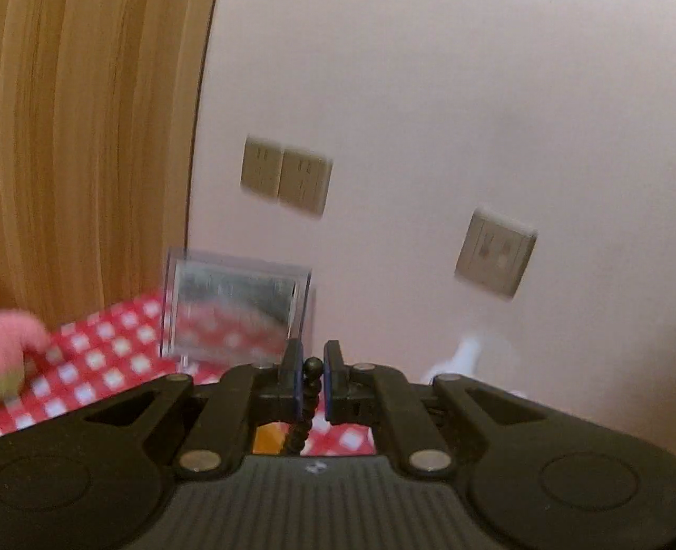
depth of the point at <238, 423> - 73 millimetres
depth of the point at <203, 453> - 61 millimetres
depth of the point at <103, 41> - 427 millimetres
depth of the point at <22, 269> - 457 millimetres
